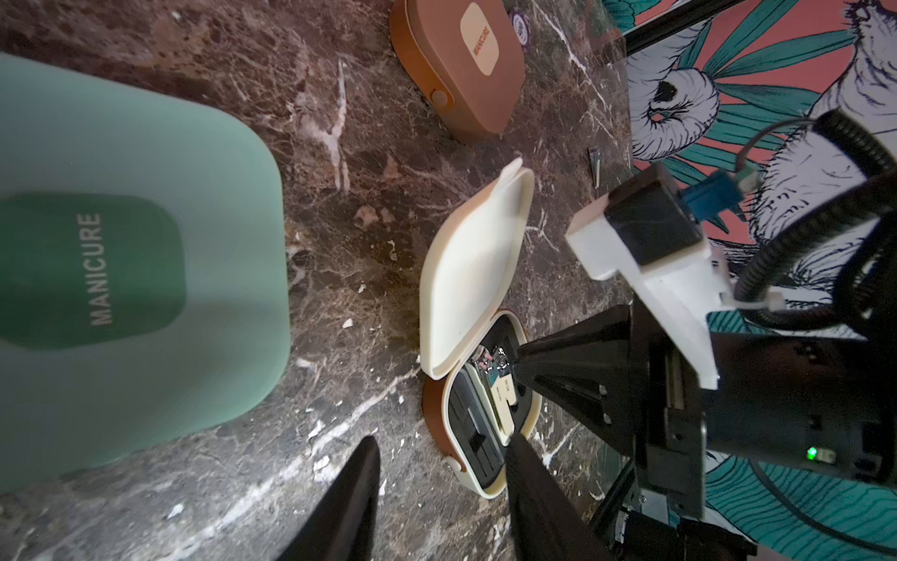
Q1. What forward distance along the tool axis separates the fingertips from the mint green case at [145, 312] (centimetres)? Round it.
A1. About 2 centimetres.

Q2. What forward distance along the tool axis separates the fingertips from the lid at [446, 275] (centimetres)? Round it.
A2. About 6 centimetres.

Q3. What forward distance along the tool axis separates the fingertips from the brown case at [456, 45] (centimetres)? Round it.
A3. About 19 centimetres.

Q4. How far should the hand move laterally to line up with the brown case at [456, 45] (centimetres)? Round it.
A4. Right 1 centimetre.

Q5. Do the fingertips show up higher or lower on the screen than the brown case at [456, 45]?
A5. In the camera image, the fingertips appear lower than the brown case at [456, 45].

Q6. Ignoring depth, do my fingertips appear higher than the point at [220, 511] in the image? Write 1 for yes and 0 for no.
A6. 1.

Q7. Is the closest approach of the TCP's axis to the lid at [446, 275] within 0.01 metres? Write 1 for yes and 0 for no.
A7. 0

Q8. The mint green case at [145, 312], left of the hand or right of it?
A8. Left.

